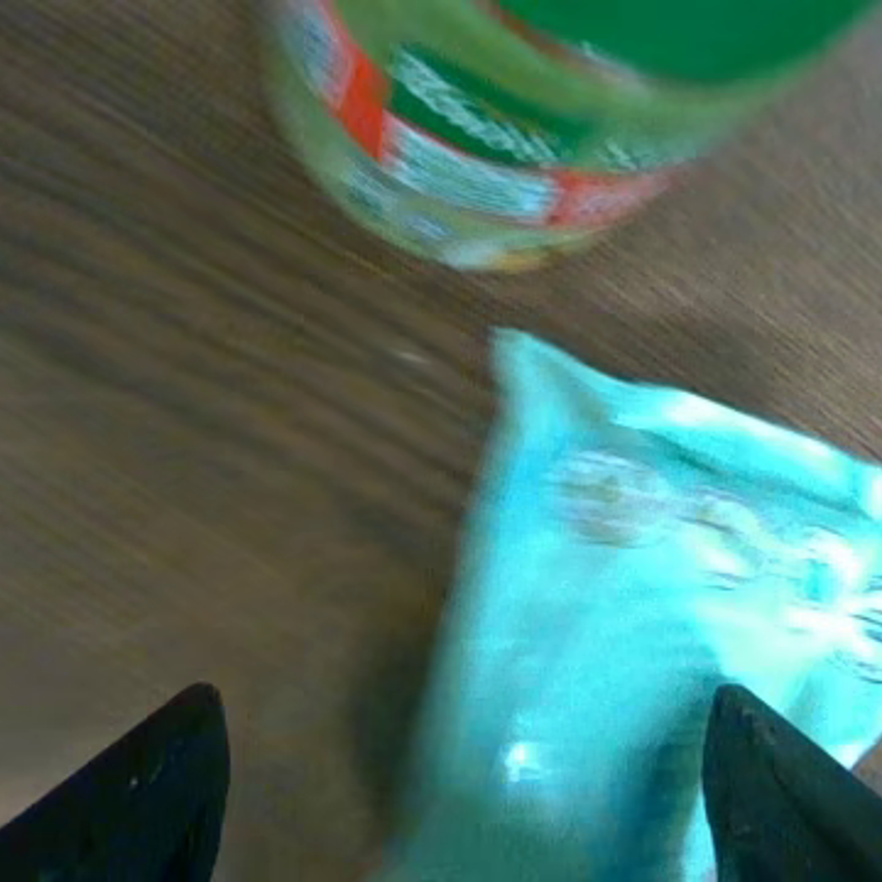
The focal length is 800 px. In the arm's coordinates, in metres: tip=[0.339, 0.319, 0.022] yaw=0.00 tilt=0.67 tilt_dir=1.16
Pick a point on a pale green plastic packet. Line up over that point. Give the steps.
Pale green plastic packet: pixel (701, 554)
Going straight down, the gripper lands at: (392, 695)
Error right in the picture ≈ 0.041 m
Error up in the picture ≈ 0.022 m
Picture right, in the arm's axes = (cos(yaw), sin(yaw)) = (cos(0.00), sin(0.00)) = (1.000, 0.000)
Picture up, in the arm's axes = (-sin(yaw), cos(yaw)) = (0.000, 1.000)
Move = error right × picture right + error up × picture up = 0.041 × (1.000, 0.000) + 0.022 × (0.000, 1.000) = (0.041, 0.022) m
New position = tip + move = (0.339, 0.319) + (0.041, 0.022) = (0.380, 0.341) m
Distance to move = √(0.041² + 0.022²) = 0.047 m
Lined up before the move (within 0.02 m)? 0.047 ≥ 0.02, so no
